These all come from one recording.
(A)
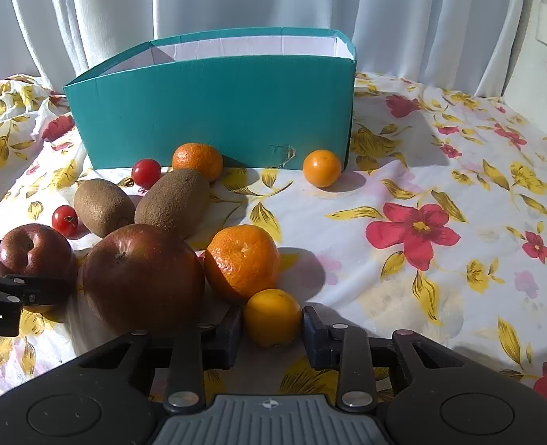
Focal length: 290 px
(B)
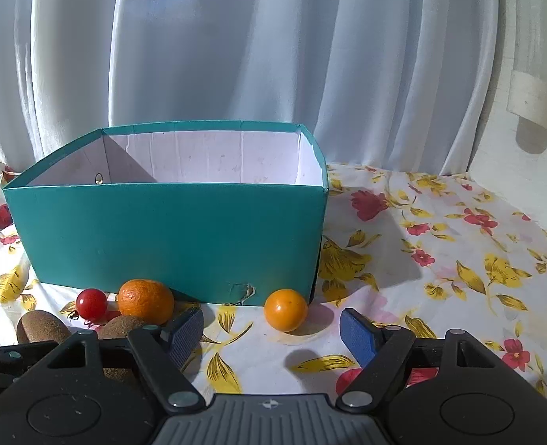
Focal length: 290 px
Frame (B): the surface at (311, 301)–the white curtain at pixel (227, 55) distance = 37.9 cm.
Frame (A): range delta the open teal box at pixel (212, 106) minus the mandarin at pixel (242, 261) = 7.5 cm.
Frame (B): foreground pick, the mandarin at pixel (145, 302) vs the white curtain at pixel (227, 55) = The mandarin.
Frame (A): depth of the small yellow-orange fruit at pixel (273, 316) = 12.4 cm.
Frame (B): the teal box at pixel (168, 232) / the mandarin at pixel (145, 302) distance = 5.2 cm.
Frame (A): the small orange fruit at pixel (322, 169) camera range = 23.6 cm.
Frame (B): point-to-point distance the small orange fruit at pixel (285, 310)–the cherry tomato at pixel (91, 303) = 15.6 cm.
